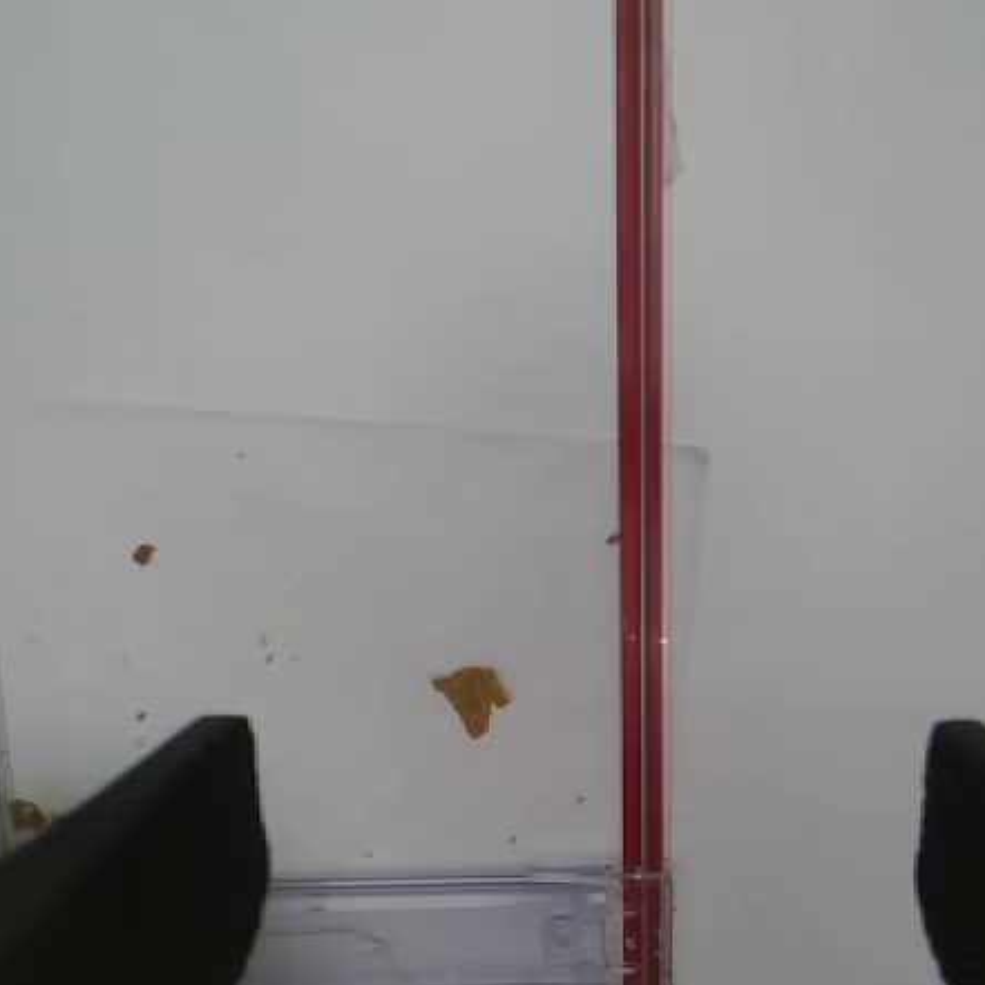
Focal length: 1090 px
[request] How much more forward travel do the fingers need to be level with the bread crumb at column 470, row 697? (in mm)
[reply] 133 mm or so.
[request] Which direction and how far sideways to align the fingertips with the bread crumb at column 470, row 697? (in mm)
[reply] 29 mm left to line up with the bread crumb at column 470, row 697.
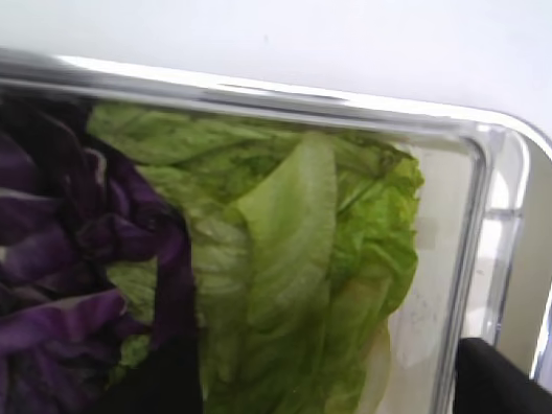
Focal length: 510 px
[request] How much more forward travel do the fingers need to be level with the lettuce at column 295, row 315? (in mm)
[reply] 22 mm or so.
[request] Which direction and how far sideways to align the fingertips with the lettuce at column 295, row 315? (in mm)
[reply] 9 mm left to line up with the lettuce at column 295, row 315.
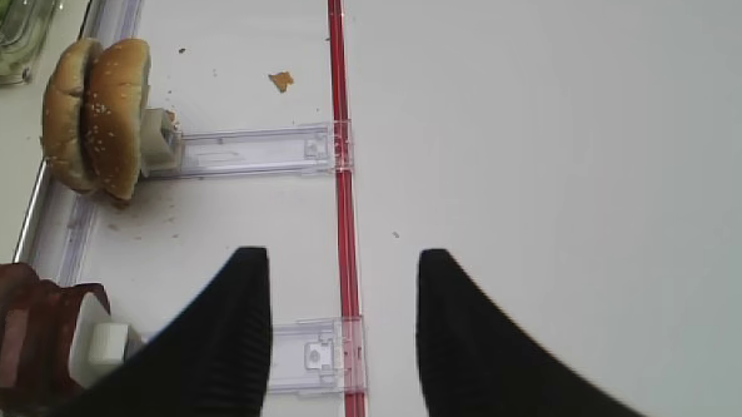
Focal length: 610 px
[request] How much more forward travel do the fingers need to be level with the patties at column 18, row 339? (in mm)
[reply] 120 mm or so.
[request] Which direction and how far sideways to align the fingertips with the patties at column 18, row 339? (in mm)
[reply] 143 mm left to line up with the patties at column 18, row 339.
